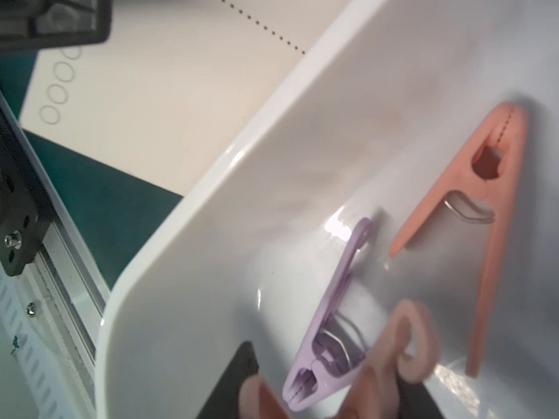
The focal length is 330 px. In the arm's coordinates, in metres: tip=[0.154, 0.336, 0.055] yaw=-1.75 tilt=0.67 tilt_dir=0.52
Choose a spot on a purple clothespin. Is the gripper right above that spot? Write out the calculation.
Purple clothespin: pixel (326, 362)
Where the gripper would land: (311, 364)
Gap right in the picture ≈ -0.012 m (measured in the arm's xy plane; from this camera angle, the point appears right of the landing spot)
Gap up in the picture ≈ -0.019 m
Picture right, in the arm's axes = (cos(yaw), sin(yaw)) = (cos(-1.75), sin(-1.75)) = (-0.178, -0.984)
Picture up, in the arm's axes = (-sin(yaw), cos(yaw)) = (0.984, -0.178)
Move = gap right × picture right + gap up × picture up = -0.012 × (-0.178, -0.984) + (-0.019) × (0.984, -0.178) = (-0.017, 0.015) m
New position = tip + move = (0.154, 0.336) + (-0.017, 0.015) = (0.137, 0.351) m
Distance to move = √((-0.017)² + 0.015²) = 0.023 m
Lined up (within 0.02 m)? 0.023 ≥ 0.02, so no
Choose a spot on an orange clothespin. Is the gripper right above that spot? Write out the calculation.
Orange clothespin: pixel (482, 173)
Where the gripper would land: (311, 364)
Gap right in the picture ≈ 0.044 m
Gap up in the picture ≈ 0.051 m
Picture right, in the arm's axes = (cos(yaw), sin(yaw)) = (cos(-1.75), sin(-1.75)) = (-0.178, -0.984)
Picture up, in the arm's axes = (-sin(yaw), cos(yaw)) = (0.984, -0.178)
Move = gap right × picture right + gap up × picture up = 0.044 × (-0.178, -0.984) + 0.051 × (0.984, -0.178) = (0.042, -0.052) m
New position = tip + move = (0.154, 0.336) + (0.042, -0.052) = (0.196, 0.284) m
Distance to move = √(0.042² + (-0.052)²) = 0.067 m
Lined up (within 0.02 m)? 0.067 ≥ 0.02, so no
